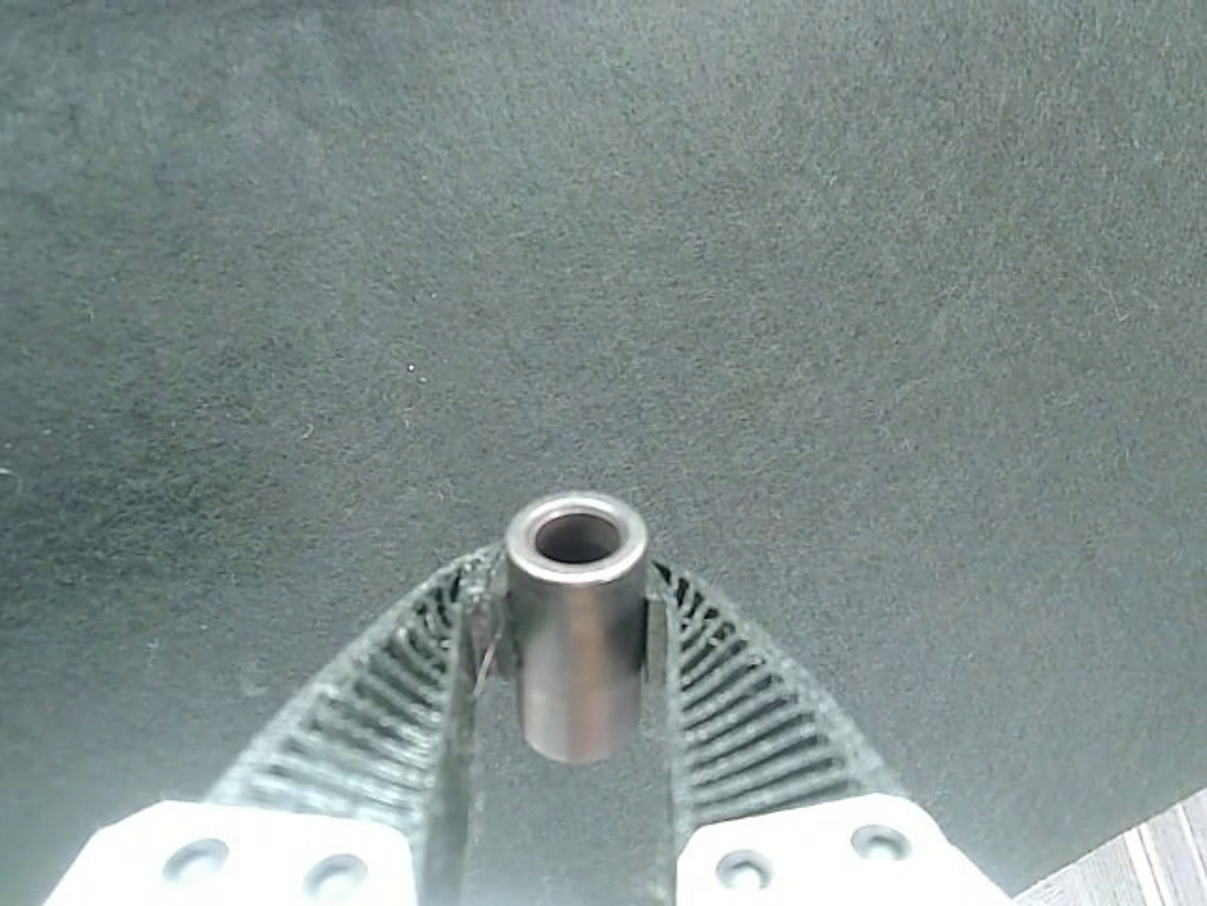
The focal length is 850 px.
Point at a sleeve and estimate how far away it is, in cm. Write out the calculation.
Location: (576, 661)
Endpoints: (568, 761), (578, 493)
Apparent size = sqrt((578 - 568)**2 + (761 - 493)**2) = 268 px
Real size ~ 4.1 cm
Depth = focal length * real size / apparent size = 850 * 4.1 / 268 = 13.0 cm
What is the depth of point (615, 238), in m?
0.249
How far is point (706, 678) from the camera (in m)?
0.102
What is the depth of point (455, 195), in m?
0.236
